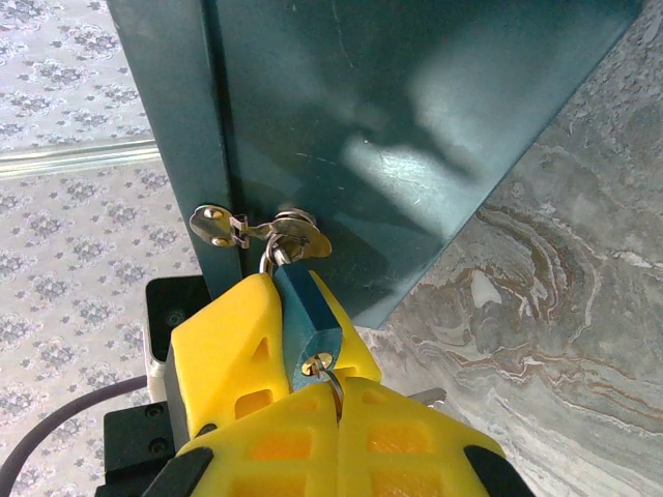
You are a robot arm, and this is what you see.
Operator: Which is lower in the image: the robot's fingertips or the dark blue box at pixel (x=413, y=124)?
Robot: the robot's fingertips
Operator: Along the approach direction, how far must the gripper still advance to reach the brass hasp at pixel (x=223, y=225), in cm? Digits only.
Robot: 3.8
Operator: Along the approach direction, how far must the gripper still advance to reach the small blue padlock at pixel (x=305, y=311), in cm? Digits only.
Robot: 1.2
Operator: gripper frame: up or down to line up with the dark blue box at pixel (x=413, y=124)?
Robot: up
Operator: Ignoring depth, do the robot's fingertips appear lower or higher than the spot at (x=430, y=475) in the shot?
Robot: higher
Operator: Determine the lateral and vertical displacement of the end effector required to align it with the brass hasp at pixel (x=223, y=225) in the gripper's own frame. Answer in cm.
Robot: left by 3.2, then up by 2.8
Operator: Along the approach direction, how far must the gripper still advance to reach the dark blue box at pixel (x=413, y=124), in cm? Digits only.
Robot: 2.3
